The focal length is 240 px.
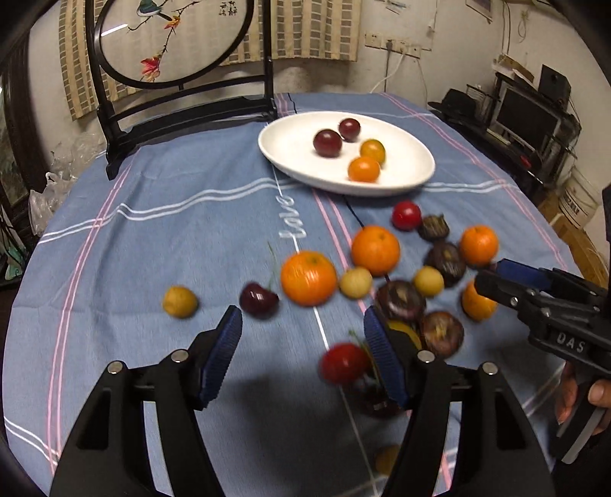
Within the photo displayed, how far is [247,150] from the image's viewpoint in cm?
34.3

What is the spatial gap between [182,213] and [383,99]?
663mm

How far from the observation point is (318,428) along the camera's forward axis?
0.388 ft

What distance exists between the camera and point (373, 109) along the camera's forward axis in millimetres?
502

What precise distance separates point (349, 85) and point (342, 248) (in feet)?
3.708

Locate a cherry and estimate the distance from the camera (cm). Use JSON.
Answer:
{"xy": [260, 300], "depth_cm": 16.0}

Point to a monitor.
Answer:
[527,119]

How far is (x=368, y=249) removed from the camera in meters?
0.182

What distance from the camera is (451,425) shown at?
10.7 cm

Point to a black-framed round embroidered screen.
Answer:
(172, 38)

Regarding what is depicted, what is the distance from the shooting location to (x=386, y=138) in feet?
1.172

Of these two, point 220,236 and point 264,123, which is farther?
point 264,123

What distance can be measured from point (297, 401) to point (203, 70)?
19.69 inches

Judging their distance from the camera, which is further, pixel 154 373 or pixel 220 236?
pixel 220 236

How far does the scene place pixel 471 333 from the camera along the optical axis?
0.156 m

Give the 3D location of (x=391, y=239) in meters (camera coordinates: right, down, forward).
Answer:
(0.074, -0.009, 0.185)

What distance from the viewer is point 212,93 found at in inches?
33.82

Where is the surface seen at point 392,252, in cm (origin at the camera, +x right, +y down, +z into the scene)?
(7.3, 0.1, 18.1)

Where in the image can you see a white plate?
(416, 174)

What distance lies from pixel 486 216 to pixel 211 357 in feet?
1.171

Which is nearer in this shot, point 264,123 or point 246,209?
point 246,209
